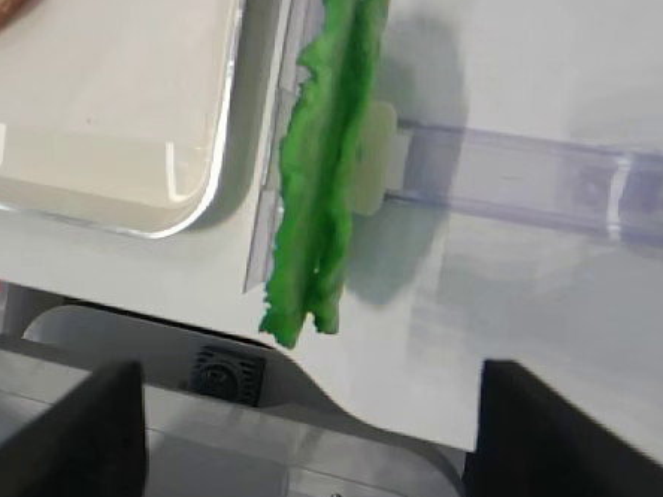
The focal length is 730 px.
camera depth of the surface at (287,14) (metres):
0.303
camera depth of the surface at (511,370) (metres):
0.114
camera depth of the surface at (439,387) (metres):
0.306
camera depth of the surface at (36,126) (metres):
0.326
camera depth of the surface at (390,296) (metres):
0.306
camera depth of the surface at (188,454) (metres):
0.581
